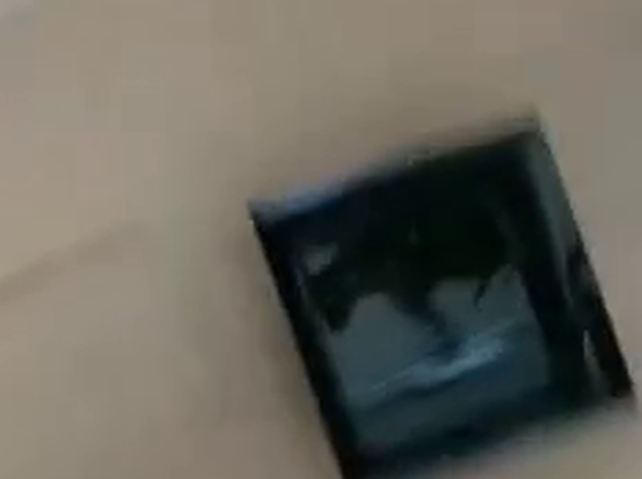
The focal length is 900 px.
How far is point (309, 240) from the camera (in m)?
0.173
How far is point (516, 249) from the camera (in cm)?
18.1
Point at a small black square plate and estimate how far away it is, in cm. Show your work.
Pixel: (447, 309)
Endpoints: (301, 354), (584, 255)
Size in pixels = √((584 − 301)² + (354 − 255)²) = 300 px
Physical size ≈ 6.3 cm
Distance = focal length × physical size / size in pixels = 900 × 6.3 / 300 = 18.9 cm
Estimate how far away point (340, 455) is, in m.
0.176
